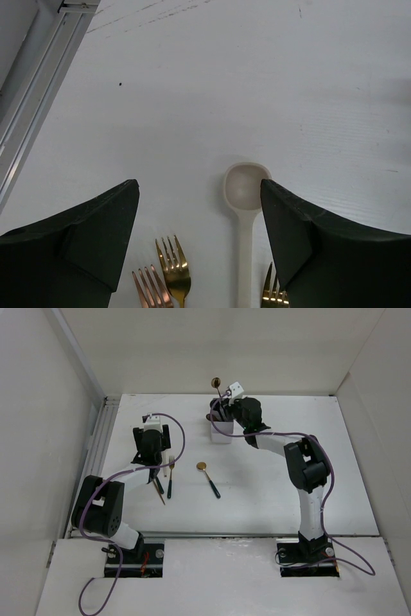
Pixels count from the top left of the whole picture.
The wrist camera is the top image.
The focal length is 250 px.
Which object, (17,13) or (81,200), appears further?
(17,13)

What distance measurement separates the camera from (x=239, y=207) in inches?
8.91

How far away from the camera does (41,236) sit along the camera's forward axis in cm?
6.8

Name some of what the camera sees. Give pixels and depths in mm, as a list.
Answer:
- pale spoon (245, 212): 222 mm
- pinkish fork (151, 289): 226 mm
- gold fork (174, 265): 230 mm

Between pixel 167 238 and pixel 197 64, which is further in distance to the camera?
pixel 197 64

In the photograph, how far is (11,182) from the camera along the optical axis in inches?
11.75

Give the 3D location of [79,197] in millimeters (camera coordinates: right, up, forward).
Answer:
(-136, -43, 266)

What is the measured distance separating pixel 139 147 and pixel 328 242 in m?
0.242

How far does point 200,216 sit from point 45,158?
19.4cm

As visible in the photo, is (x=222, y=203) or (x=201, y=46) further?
(x=201, y=46)

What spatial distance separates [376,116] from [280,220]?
0.750 ft

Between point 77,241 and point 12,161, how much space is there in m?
0.305

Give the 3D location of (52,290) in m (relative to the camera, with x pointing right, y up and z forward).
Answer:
(-0.044, -0.038, 0.070)

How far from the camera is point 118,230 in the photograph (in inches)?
4.63

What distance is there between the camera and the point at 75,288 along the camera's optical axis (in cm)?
8.0

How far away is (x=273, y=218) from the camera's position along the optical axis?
0.388ft

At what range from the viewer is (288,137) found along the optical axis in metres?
0.268

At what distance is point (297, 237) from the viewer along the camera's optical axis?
0.088 m
